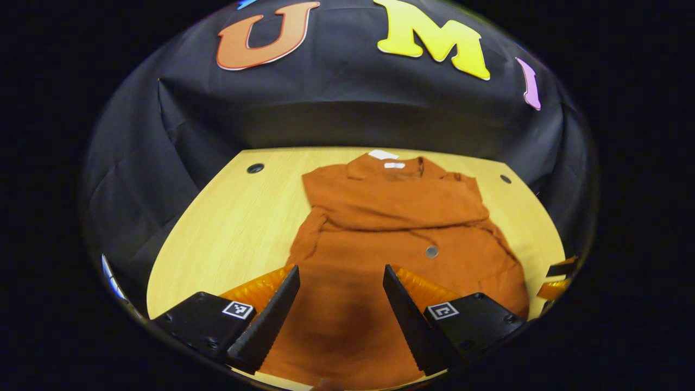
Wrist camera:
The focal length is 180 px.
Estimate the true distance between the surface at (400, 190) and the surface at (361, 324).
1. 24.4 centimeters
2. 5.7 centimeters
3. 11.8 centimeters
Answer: 1.
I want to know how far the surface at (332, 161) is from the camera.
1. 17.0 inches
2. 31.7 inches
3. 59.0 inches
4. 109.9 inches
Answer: 1.
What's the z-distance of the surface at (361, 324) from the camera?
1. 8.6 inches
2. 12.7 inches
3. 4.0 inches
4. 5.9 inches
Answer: 4.
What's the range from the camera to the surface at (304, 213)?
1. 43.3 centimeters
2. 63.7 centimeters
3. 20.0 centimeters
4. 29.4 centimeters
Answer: 4.
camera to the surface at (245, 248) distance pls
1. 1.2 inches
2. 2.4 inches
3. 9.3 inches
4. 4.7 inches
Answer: 3.
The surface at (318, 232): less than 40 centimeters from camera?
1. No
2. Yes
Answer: 2.
